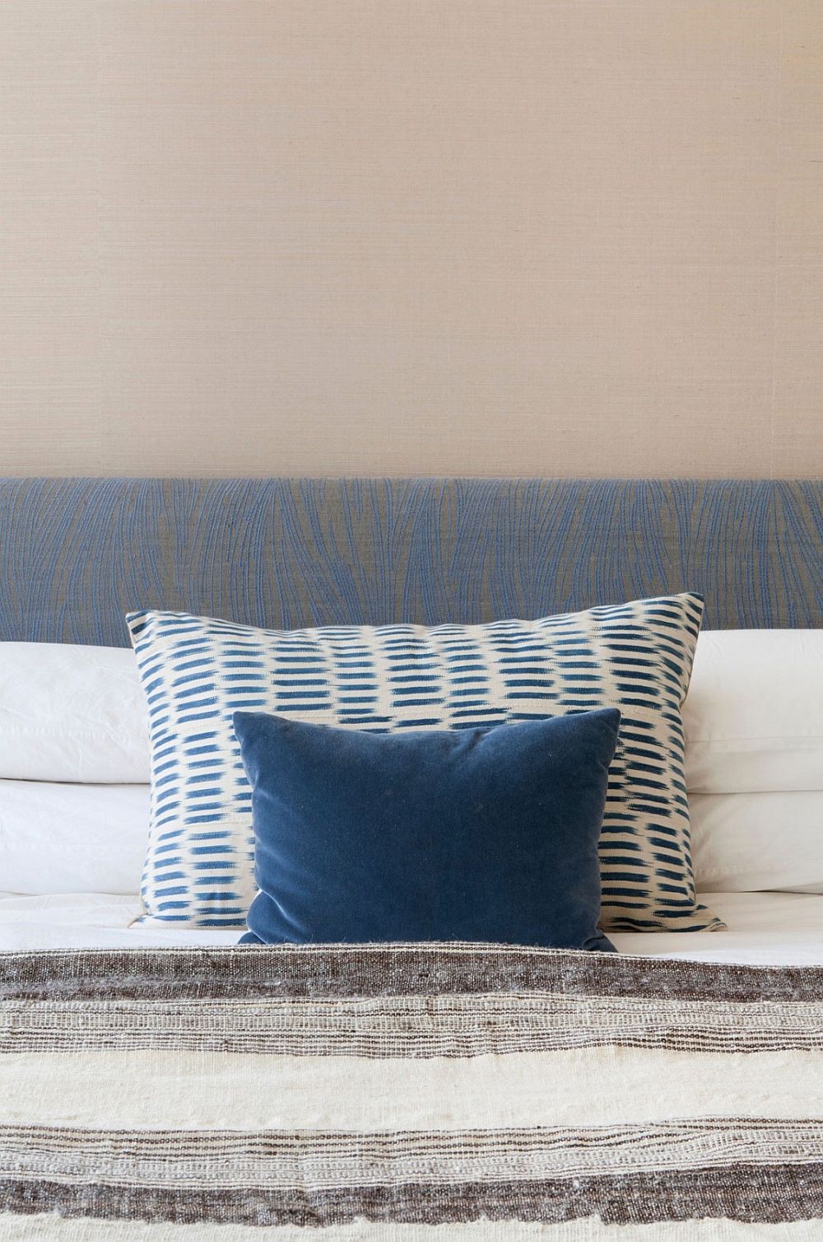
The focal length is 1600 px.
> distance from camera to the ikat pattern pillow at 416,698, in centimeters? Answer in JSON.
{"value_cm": 179.1}
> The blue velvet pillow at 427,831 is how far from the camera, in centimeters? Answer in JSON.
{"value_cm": 157.8}
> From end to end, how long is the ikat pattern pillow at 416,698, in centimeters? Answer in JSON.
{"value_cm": 59.2}
